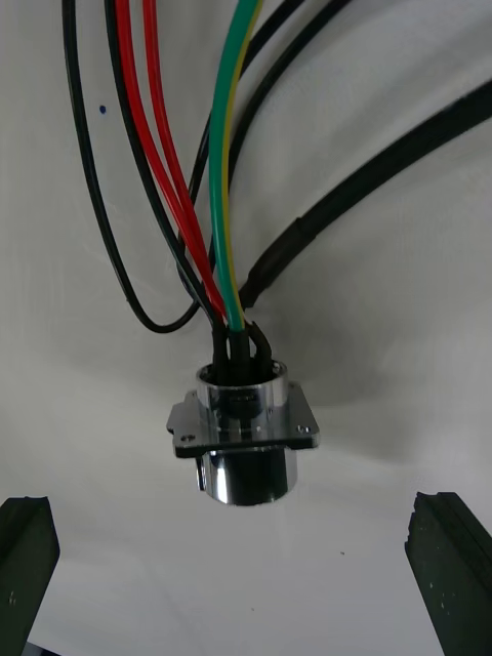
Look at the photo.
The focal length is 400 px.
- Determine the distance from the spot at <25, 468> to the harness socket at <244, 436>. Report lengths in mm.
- 143 mm.
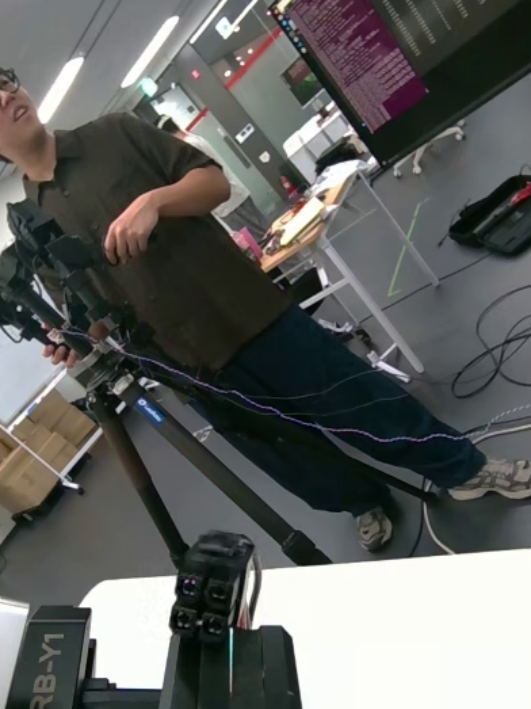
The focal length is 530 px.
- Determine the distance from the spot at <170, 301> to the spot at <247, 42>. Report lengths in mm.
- 4299 mm.
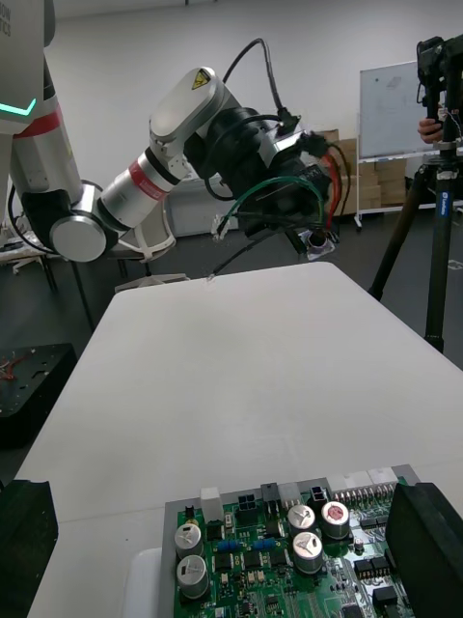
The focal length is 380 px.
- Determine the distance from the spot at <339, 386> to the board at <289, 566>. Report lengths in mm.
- 424 mm.
